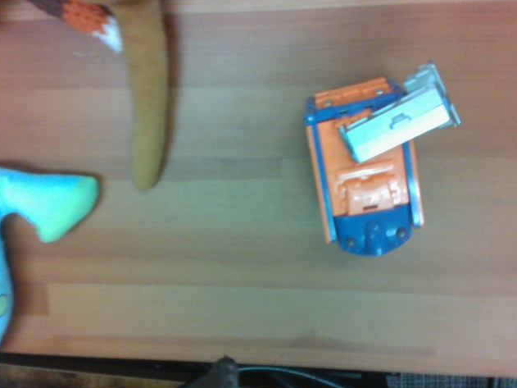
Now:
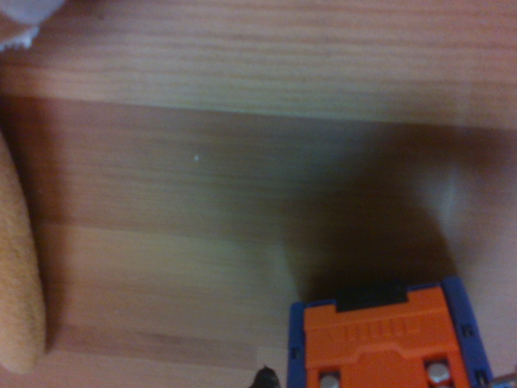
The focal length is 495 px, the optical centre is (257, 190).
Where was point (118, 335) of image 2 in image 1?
[202, 163]
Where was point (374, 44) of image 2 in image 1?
out of view
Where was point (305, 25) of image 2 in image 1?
out of view
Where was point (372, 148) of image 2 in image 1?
[336, 24]
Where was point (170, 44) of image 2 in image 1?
out of view
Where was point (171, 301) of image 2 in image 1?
[234, 133]
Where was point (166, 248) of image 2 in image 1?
[233, 96]
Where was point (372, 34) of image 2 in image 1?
out of view
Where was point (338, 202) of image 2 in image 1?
[323, 57]
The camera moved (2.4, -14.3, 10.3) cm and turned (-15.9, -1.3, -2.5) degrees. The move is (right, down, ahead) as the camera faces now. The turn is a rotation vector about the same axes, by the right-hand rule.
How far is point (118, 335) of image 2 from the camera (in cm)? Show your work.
Match in image 1: (202, 163)
Lens distortion: small
Without the rotation = (202, 163) rotated by (15.9, 1.3, 2.5) degrees = (215, 17)
Parallax in y = 17 − 335 = -318 px
Pixels from centre = 17 − 190 = -173 px
Depth = (focal length × move down − pixels from centre × move ahead) / parallax = (495 × (-14.3) − (-173) × 10.3) / (-318) = (-7078.5 − (-1781.9)) / (-318) = -5296.6 / (-318) = 16.7 cm
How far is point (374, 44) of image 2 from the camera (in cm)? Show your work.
Match in image 1: out of view, so can't triangulate
Depth by eye ≈ 11.4 cm
